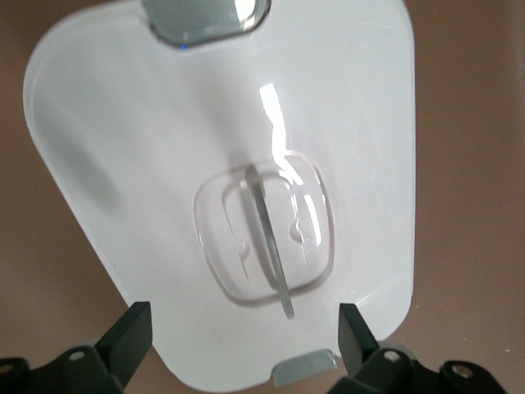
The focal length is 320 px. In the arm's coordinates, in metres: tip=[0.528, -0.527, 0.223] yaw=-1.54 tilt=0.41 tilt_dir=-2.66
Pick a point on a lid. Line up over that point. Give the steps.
Lid: at (165, 123)
Spot straight below the gripper: (230, 241)
Gap right in the picture ≈ -0.033 m
Gap up in the picture ≈ 0.088 m
Picture right, in the arm's axes = (cos(yaw), sin(yaw)) = (cos(-1.54), sin(-1.54)) = (0.031, -1.000)
Picture up, in the arm's axes = (-sin(yaw), cos(yaw)) = (1.000, 0.031)
Move = gap right × picture right + gap up × picture up = -0.033 × (0.031, -1.000) + 0.088 × (1.000, 0.031) = (0.087, 0.036) m
Target = tip + move = (0.528, -0.527) + (0.087, 0.036) = (0.615, -0.491) m
Distance to move = √(0.087² + 0.036²) = 0.094 m
Lined up before moving (within 0.02 m)? 0.094 ≥ 0.02, so no
